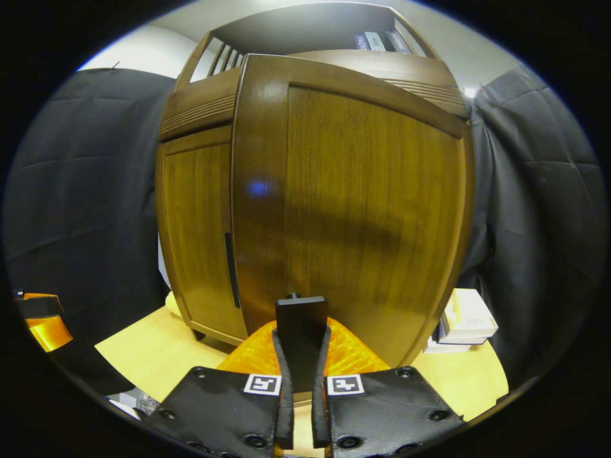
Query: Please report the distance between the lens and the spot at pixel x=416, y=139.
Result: About 4.0 in.
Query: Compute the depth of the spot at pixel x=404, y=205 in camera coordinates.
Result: About 5.1 in.
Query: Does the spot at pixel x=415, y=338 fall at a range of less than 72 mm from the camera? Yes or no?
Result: No.
